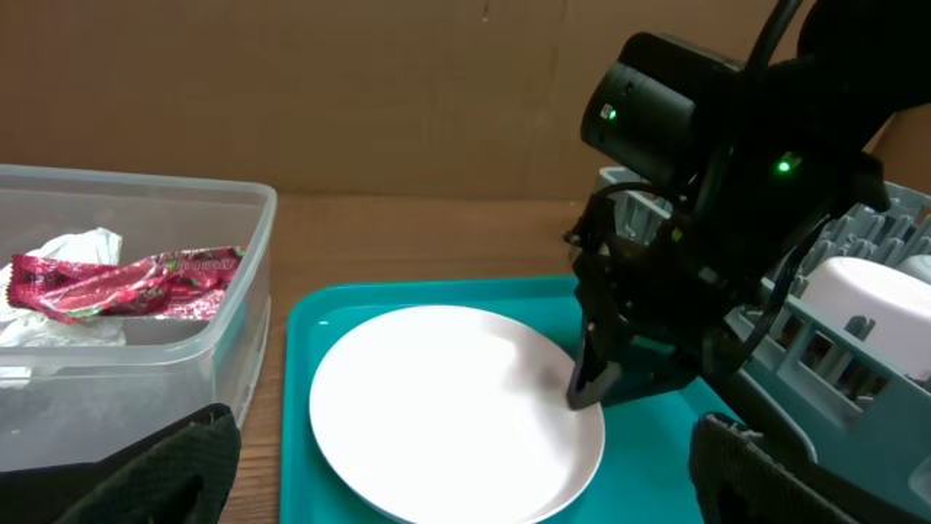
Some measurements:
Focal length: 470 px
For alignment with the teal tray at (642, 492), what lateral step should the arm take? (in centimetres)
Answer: right by 10.7 centimetres
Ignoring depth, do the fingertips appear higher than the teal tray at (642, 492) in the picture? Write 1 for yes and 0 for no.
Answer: 1
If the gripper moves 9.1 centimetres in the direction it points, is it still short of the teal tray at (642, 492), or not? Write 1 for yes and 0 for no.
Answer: 1
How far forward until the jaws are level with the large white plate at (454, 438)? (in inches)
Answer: roughly 5.8 inches
